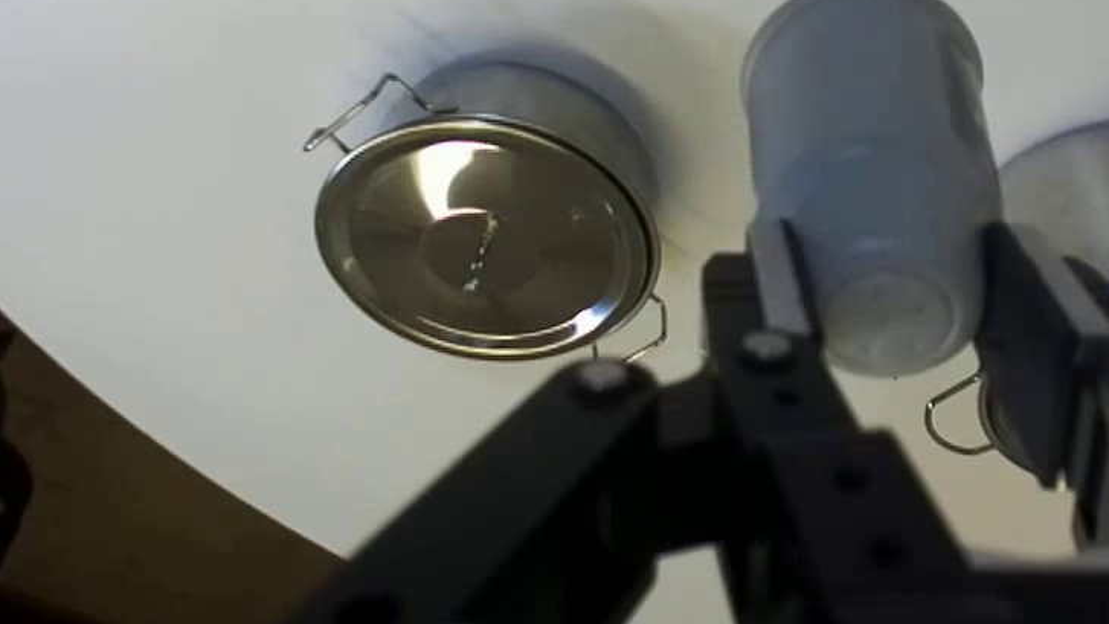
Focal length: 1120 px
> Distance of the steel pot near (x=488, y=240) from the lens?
331 millimeters
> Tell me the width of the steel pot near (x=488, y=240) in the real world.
98 millimeters
